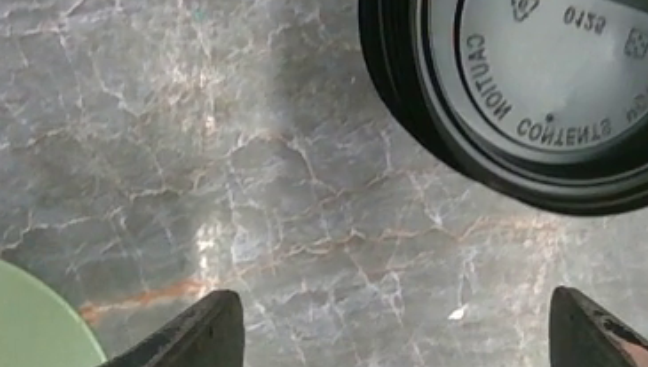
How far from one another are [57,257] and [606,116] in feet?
0.542

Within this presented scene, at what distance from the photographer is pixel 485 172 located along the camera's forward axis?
0.171 meters

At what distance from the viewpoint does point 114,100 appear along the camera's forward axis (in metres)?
0.229

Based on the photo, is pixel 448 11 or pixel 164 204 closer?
pixel 448 11

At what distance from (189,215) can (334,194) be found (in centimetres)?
4.4

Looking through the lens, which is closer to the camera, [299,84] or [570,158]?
[570,158]

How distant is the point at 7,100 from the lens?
0.230 metres

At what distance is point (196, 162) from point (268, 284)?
44 mm

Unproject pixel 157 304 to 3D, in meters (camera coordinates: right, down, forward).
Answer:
(-0.051, 0.038, 0.244)

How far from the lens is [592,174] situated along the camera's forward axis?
0.579 feet

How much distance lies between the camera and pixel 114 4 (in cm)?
22.3

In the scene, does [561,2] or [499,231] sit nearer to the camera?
[561,2]

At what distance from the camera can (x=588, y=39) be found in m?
0.171

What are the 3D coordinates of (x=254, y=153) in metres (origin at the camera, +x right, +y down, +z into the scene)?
(-0.020, -0.009, 0.232)

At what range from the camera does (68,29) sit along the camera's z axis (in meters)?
0.225

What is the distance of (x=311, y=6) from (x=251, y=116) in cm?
3.6

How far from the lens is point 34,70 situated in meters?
0.228

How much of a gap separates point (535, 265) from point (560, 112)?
78 millimetres

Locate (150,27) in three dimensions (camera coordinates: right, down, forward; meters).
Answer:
(-0.048, -0.044, 0.224)

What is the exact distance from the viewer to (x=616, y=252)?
0.237 meters

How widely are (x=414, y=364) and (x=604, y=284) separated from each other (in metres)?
0.067
